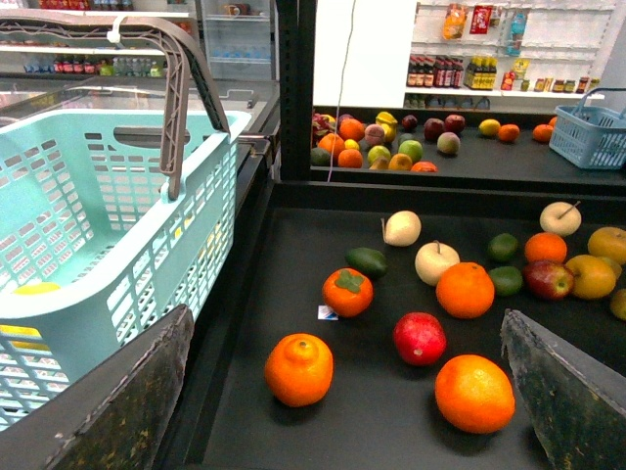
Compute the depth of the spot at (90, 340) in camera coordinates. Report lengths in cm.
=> 22.7
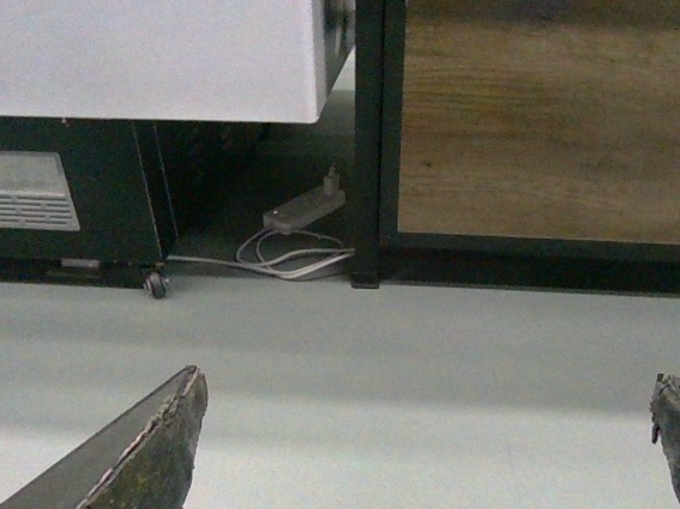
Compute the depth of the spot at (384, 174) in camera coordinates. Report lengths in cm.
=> 93.5
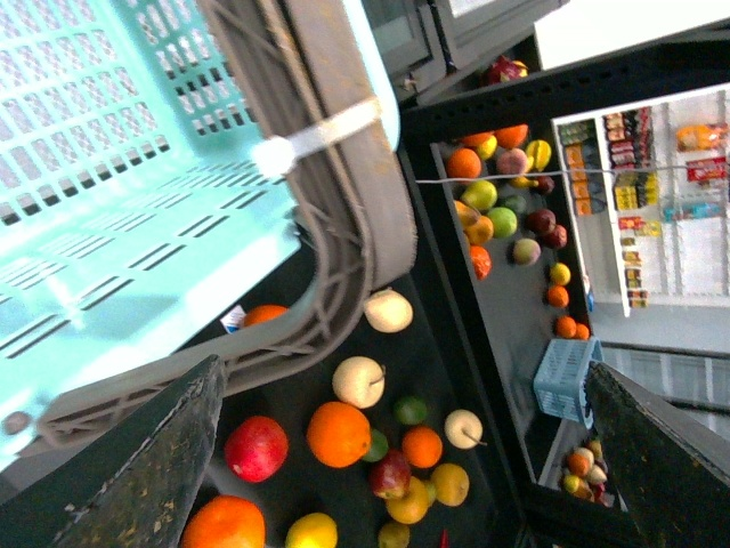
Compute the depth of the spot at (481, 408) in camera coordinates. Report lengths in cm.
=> 101.8
